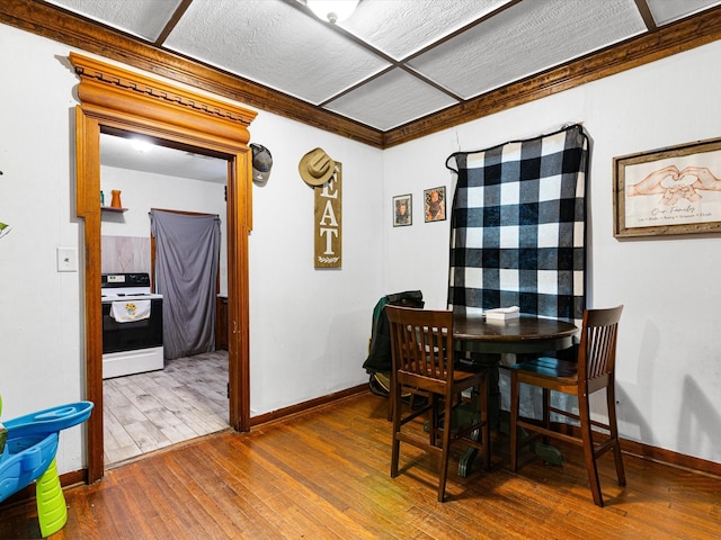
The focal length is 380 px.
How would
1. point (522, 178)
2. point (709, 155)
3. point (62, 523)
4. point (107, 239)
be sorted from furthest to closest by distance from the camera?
point (107, 239)
point (522, 178)
point (709, 155)
point (62, 523)

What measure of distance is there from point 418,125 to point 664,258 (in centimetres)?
218

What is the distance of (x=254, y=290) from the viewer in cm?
288

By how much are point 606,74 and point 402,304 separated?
2.08m

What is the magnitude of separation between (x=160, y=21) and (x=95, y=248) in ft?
4.27

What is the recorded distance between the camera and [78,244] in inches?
83.4

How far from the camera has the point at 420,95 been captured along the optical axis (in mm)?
2980

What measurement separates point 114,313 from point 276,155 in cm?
276

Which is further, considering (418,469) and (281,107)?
(281,107)

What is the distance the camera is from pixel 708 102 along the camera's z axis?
213 cm

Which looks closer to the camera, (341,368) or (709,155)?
(709,155)

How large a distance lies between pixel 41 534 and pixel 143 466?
0.61 m

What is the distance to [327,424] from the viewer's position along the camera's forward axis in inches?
115

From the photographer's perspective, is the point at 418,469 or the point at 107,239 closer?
the point at 418,469

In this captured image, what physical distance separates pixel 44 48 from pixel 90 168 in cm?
63

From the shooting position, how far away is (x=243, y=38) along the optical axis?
2215mm

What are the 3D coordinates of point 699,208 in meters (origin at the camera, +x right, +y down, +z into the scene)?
(1.91, -0.35, 2.15)

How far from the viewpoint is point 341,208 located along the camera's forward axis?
352cm

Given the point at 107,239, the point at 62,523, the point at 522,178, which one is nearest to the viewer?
the point at 62,523

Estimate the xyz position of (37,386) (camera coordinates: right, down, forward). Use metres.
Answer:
(-1.71, 0.62, 2.01)

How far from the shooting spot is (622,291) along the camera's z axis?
2434 millimetres

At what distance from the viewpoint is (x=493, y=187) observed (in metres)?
2.99

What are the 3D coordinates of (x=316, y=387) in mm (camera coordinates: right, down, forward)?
(-386, 1022, 3303)
